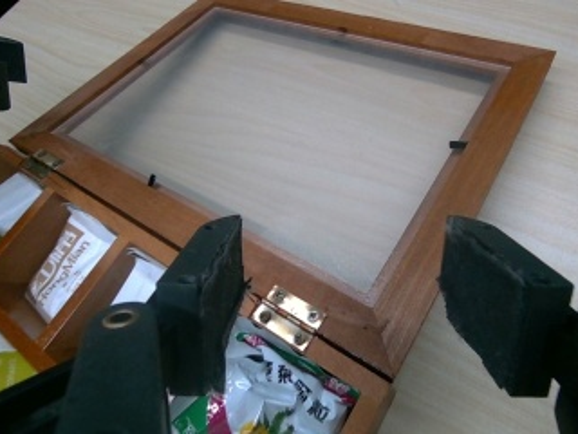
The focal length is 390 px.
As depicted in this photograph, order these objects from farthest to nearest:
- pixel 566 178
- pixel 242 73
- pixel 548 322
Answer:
1. pixel 242 73
2. pixel 566 178
3. pixel 548 322

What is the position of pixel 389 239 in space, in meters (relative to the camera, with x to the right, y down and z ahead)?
(0.052, 0.012, 0.200)

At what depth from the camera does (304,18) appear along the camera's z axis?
272 millimetres

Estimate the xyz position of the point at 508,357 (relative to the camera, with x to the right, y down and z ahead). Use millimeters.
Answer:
(41, 26, 71)

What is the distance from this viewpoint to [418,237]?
0.509 ft

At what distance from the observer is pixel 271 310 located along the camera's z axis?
0.485ft

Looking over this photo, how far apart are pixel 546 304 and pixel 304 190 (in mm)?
168

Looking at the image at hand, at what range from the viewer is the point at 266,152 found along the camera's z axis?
248mm

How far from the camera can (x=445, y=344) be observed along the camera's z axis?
6.76 inches

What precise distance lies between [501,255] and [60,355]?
17.5 centimetres

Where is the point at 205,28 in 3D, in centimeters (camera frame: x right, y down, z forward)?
(-6.8, -15.5, 32.4)

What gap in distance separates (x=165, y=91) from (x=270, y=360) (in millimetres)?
233

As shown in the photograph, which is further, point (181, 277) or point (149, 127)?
point (149, 127)

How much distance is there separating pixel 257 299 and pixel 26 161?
171 mm

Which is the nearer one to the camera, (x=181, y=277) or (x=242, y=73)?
(x=181, y=277)

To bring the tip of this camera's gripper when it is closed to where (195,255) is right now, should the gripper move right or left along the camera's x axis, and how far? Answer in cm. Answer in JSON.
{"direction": "left", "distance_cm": 3.3}

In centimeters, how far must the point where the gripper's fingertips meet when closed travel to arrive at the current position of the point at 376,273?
8.9

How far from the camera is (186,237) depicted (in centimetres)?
17.6

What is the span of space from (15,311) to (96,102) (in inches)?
5.44

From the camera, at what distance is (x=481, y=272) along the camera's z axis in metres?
0.079

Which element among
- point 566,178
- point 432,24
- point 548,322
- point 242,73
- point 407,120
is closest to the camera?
point 548,322

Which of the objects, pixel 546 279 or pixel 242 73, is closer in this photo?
pixel 546 279

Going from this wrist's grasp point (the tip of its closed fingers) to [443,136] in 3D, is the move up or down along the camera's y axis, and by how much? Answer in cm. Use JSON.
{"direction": "up", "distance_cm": 5.2}

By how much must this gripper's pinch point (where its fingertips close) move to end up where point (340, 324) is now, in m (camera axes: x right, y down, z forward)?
(0.004, 0.032, 0.028)

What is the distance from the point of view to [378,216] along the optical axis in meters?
0.208

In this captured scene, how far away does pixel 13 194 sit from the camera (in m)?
0.227

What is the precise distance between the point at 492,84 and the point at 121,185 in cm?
20.1
